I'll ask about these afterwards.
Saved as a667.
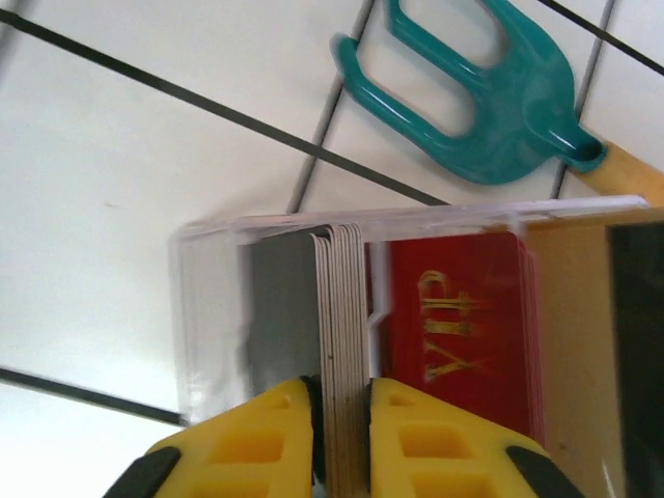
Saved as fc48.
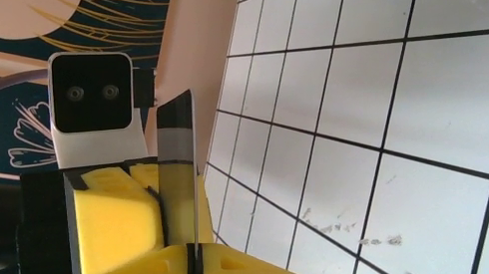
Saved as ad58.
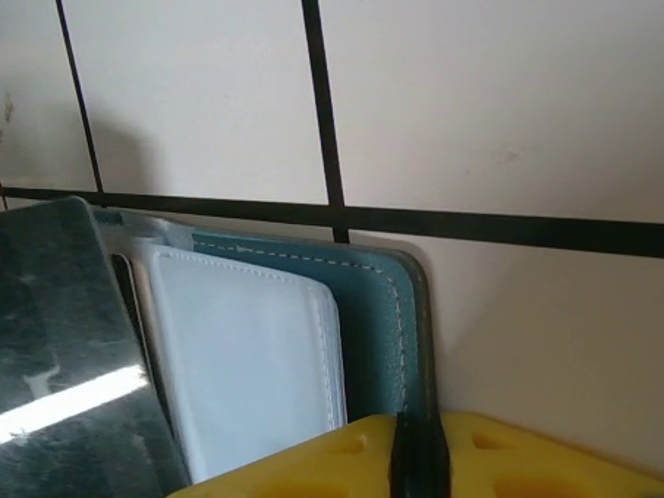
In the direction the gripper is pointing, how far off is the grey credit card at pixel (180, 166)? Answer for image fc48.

16 mm

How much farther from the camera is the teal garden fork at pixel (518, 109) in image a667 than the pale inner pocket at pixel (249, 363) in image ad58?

41 mm

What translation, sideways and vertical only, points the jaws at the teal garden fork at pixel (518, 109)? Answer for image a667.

70 mm to the right; 52 mm up

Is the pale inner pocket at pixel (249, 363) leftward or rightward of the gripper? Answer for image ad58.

Left

